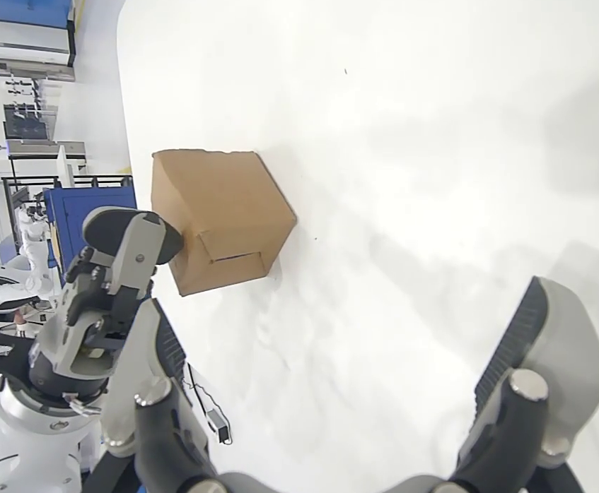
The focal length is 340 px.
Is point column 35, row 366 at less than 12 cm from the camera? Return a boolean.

false

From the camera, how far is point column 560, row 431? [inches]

Roughly 2.5 in.

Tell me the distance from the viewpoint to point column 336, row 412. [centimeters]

Close to 25.7 cm.

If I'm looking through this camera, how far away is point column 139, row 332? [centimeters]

10.1 cm, roughly.

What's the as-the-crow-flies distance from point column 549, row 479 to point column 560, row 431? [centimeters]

roughly 1.1 cm

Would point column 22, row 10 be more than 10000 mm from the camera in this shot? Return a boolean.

false

